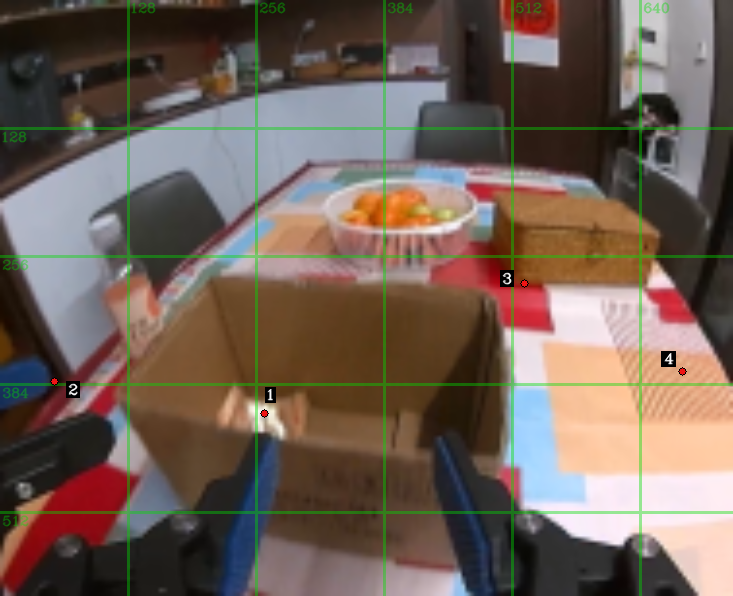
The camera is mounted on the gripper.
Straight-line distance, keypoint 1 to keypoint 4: forty-eight centimetres.
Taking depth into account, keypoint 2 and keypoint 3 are one hundred thirty centimetres apart.
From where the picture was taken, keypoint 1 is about thirty-five centimetres away.
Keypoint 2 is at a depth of one hundred centimetres.
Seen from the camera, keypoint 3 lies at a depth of fifty-seven centimetres.
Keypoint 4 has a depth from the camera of thirty-nine centimetres.
